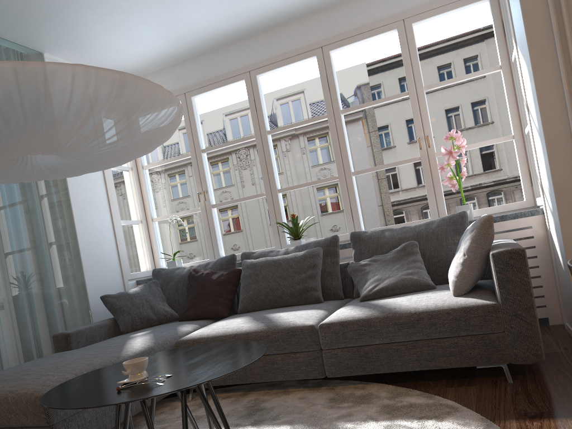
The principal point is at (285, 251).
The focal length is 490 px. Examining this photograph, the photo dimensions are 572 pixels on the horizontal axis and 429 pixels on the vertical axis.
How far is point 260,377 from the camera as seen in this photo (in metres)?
2.89

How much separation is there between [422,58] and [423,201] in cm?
1573

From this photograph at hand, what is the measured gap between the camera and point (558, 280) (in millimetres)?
3213

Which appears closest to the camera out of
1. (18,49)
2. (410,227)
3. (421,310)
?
(421,310)

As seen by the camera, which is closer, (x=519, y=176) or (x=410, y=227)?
(x=410, y=227)

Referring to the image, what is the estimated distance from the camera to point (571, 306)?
2.92 meters

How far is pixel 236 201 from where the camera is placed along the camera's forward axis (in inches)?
180

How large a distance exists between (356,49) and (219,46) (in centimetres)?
2481

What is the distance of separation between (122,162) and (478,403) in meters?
2.18

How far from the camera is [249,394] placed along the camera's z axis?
3.01 m

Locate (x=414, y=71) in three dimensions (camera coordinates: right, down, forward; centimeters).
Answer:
(102, -143, 392)

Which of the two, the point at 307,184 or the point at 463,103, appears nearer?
the point at 307,184

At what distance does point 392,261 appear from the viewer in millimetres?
3241

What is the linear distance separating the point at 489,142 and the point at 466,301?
1.78m

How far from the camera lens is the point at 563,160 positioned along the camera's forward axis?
9.05 feet

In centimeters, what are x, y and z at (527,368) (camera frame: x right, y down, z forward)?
(127, 61, 260)

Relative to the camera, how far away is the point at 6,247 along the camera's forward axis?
3.45 meters

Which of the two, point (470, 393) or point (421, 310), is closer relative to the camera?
point (470, 393)

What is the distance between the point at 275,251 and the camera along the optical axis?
3.87m

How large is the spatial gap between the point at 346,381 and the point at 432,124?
56.9 m

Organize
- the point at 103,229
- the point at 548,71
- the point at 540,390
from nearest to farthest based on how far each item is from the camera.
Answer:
1. the point at 540,390
2. the point at 548,71
3. the point at 103,229

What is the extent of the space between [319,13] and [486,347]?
3.11 meters

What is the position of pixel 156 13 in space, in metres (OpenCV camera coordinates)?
(-0.99, -1.81, 3.76)
